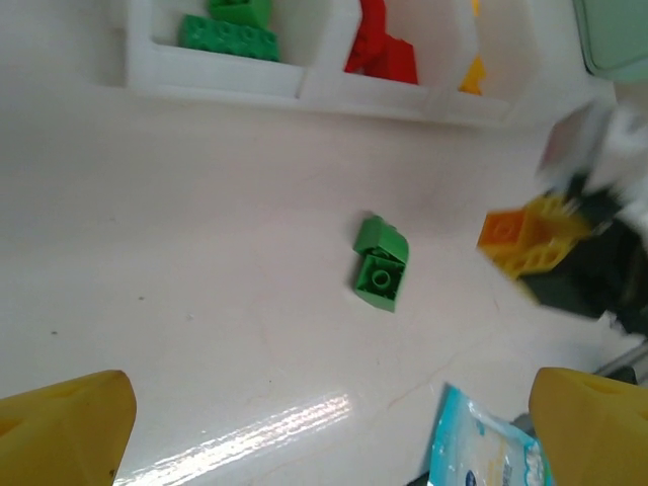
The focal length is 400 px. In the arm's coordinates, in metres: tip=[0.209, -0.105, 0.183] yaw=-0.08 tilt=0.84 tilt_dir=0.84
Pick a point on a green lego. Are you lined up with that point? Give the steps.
Green lego: at (255, 17)
Going straight down, the gripper lands at: (168, 349)
Offset right in the image ≈ 0.037 m
Offset up in the image ≈ 0.217 m
Image right, in the arm's axes = (cos(yaw), sin(yaw)) = (cos(-0.08), sin(-0.08)) = (0.997, -0.080)
Image up, in the arm's axes = (-sin(yaw), cos(yaw)) = (0.080, 0.997)
Move = offset right * image right + offset up * image up = 0.037 * (0.997, -0.080) + 0.217 * (0.080, 0.997) = (0.054, 0.213) m
Target = tip + move = (0.209, -0.105) + (0.054, 0.213) = (0.263, 0.108) m
Length of the move = sqrt(0.054^2 + 0.213^2) = 0.220 m
Lined up (within 0.02 m)? 0.220 >= 0.02, so no
